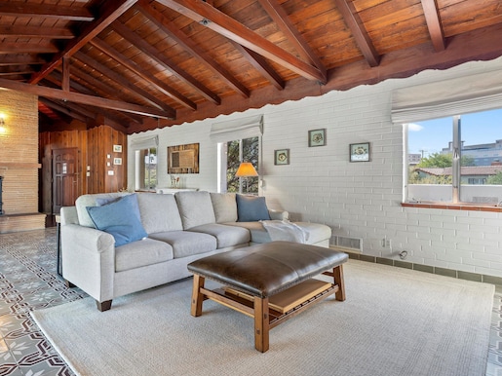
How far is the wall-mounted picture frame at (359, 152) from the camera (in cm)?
407.4
